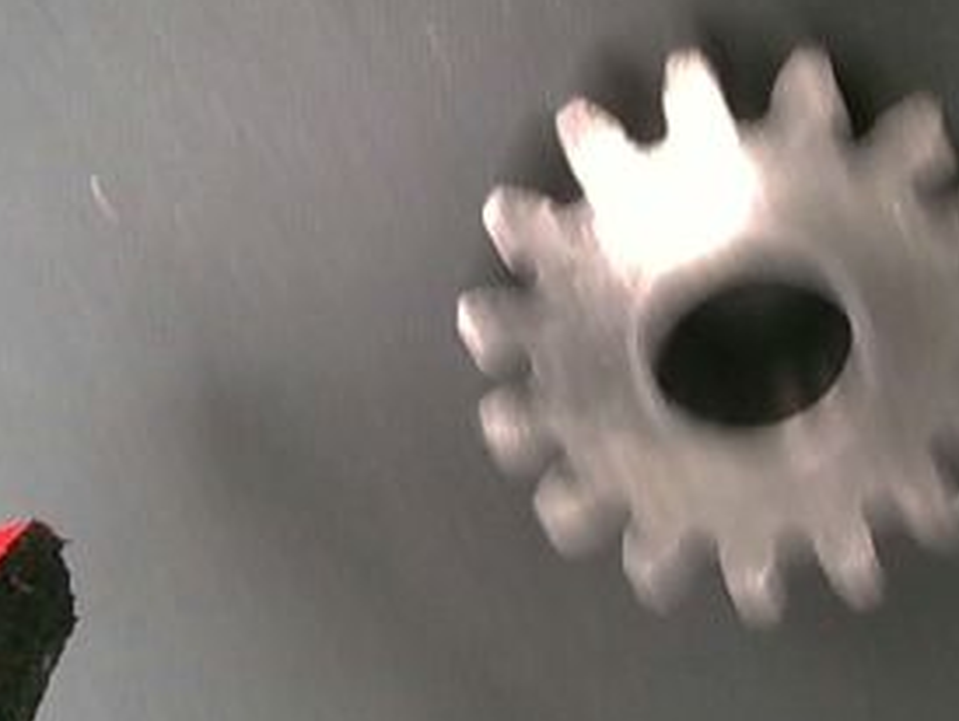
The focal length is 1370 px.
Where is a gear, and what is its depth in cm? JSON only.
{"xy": [862, 225], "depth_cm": 9.0}
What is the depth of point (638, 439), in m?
0.096
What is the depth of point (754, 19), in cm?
11.1
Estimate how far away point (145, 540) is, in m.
0.129
